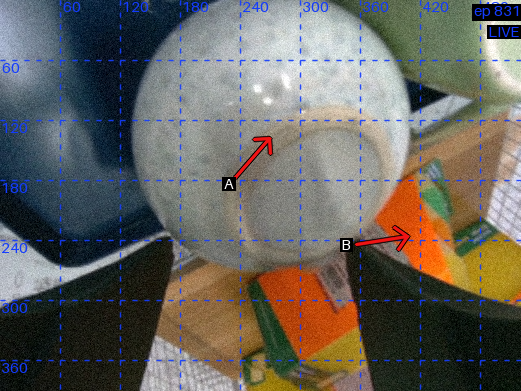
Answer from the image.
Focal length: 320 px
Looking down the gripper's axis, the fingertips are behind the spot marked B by 23 millimeters.
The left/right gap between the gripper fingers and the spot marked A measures 3 millimeters to the right.
